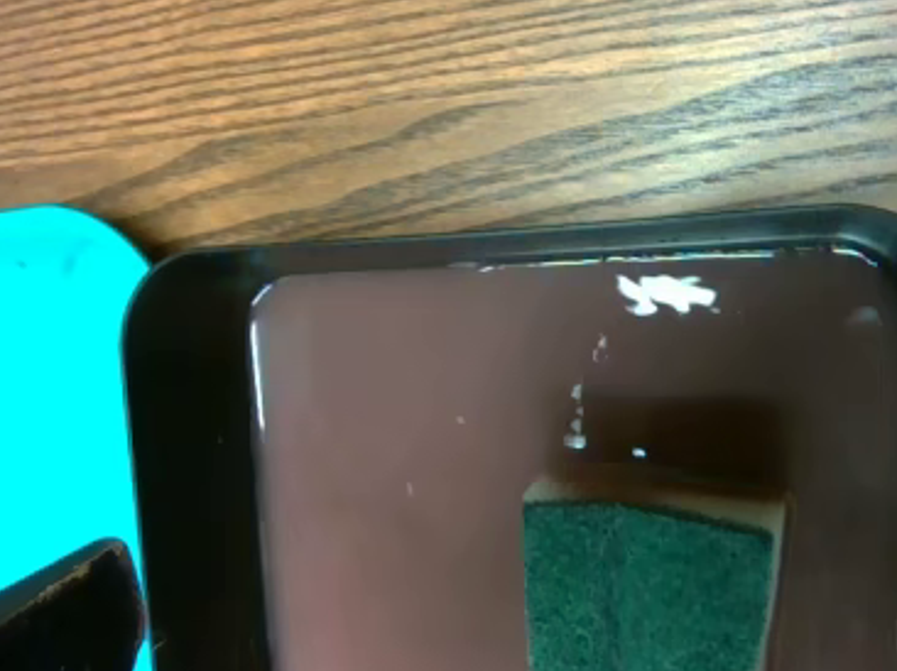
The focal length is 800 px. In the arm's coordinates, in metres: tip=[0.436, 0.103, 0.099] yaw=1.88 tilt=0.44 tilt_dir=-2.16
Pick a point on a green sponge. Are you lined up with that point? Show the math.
Green sponge: pixel (648, 574)
Where the gripper would land: (639, 402)
Error right in the picture ≈ 0.006 m
Error up in the picture ≈ -0.030 m
Picture right, in the arm's axes = (cos(yaw), sin(yaw)) = (cos(1.88), sin(1.88)) = (-0.304, 0.953)
Picture up, in the arm's axes = (-sin(yaw), cos(yaw)) = (-0.953, -0.304)
Move = error right × picture right + error up × picture up = 0.006 × (-0.304, 0.953) + (-0.030) × (-0.953, -0.304) = (0.027, 0.015) m
Target = tip + move = (0.436, 0.103) + (0.027, 0.015) = (0.463, 0.118) m
Distance to move = √(0.027² + 0.015²) = 0.031 m
Lined up (within 0.02 m)? 0.031 ≥ 0.02, so no
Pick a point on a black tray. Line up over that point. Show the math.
Black tray: pixel (185, 344)
Where the gripper would land: (639, 402)
Error right in the picture ≈ -0.113 m
Error up in the picture ≈ 0.011 m
Picture right, in the arm's axes = (cos(yaw), sin(yaw)) = (cos(1.88), sin(1.88)) = (-0.304, 0.953)
Picture up, in the arm's axes = (-sin(yaw), cos(yaw)) = (-0.953, -0.304)
Move = error right × picture right + error up × picture up = -0.113 × (-0.304, 0.953) + 0.011 × (-0.953, -0.304) = (0.024, -0.111) m
Target = tip + move = (0.436, 0.103) + (0.024, -0.111) = (0.460, -0.008) m
Distance to move = √(0.024² + (-0.111)²) = 0.114 m
Lined up to begin with (within 0.02 m)? 0.114 ≥ 0.02, so no
